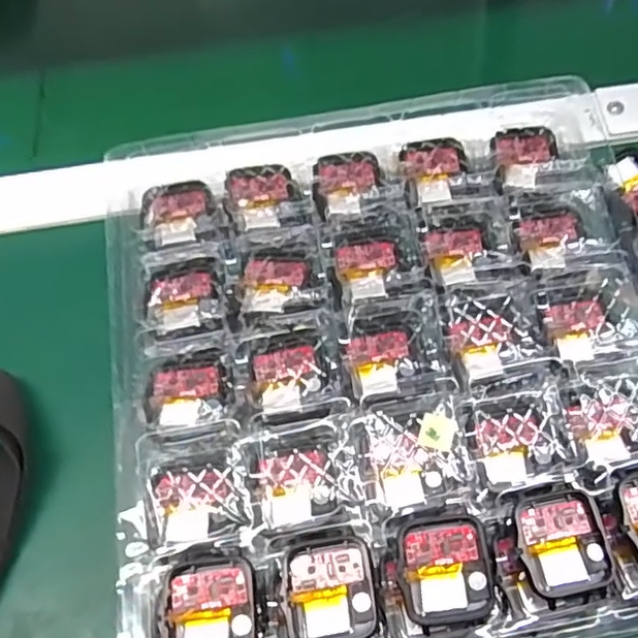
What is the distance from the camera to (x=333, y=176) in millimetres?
361

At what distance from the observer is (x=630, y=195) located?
13.56 inches

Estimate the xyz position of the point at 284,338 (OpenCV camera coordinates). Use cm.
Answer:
(-1.4, 1.3, 30.7)

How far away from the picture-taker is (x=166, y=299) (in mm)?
332

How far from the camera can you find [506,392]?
271mm

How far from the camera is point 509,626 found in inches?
8.70

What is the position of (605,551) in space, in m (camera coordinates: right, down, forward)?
(0.120, 0.097, 0.222)

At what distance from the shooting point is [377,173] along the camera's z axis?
1.183 ft

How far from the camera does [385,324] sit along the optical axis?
296mm

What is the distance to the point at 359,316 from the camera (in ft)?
0.986

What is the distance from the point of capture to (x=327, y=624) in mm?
229
